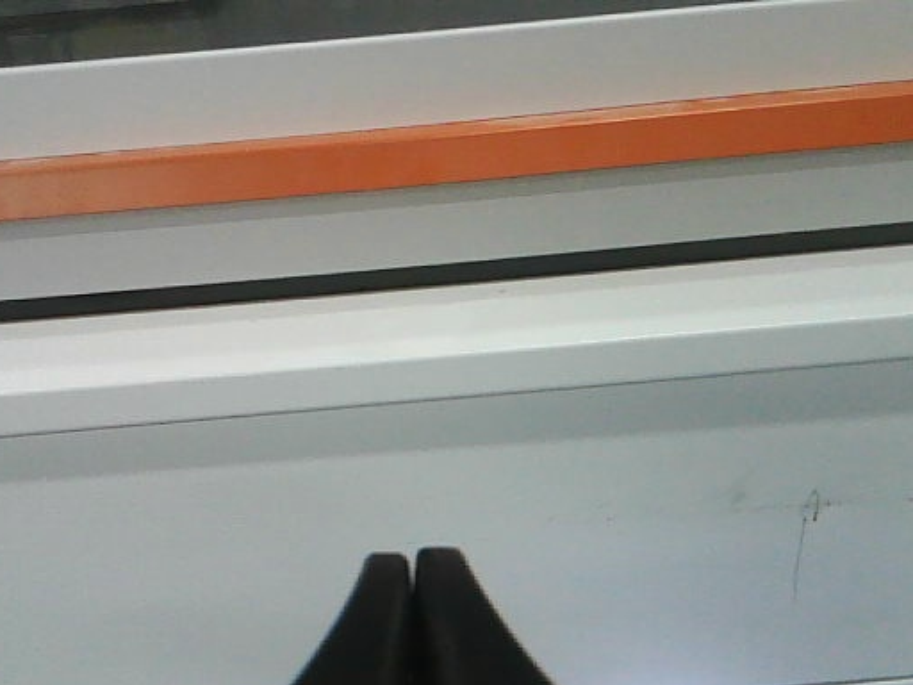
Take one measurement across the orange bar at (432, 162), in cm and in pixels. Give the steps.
True size ≈ 2.5 cm
Edges: (429, 125), (434, 185)
Apparent size = √((434 − 429)² + (185 − 125)²) = 60 px
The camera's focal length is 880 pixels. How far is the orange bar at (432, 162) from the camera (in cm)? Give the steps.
Depth = focal length × true size / apparent size = 880 × 2.5 / 60 = 36.7 cm
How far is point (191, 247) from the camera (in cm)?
39.4
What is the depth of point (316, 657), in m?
0.089
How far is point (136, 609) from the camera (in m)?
0.420
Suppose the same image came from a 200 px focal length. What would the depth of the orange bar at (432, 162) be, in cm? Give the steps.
Depth = focal length × true size / apparent size = 200 × 2.5 / 60 = 8.3 cm
